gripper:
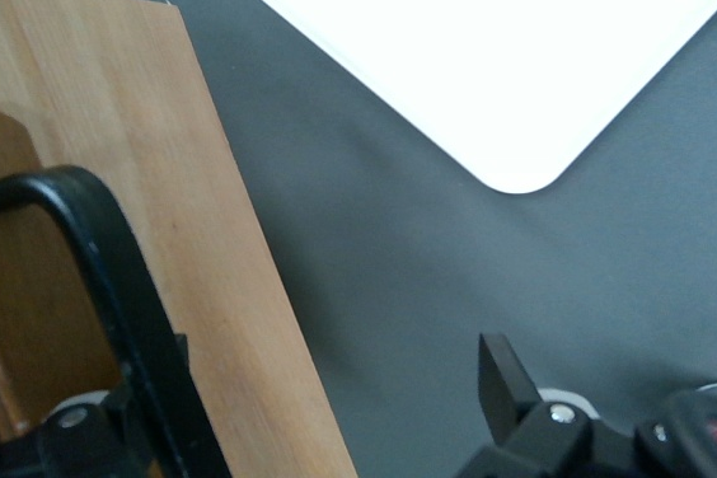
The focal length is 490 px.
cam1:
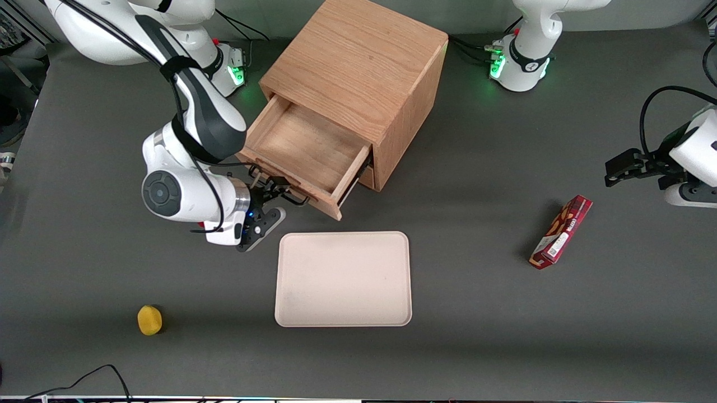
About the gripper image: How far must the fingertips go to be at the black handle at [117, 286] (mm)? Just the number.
71
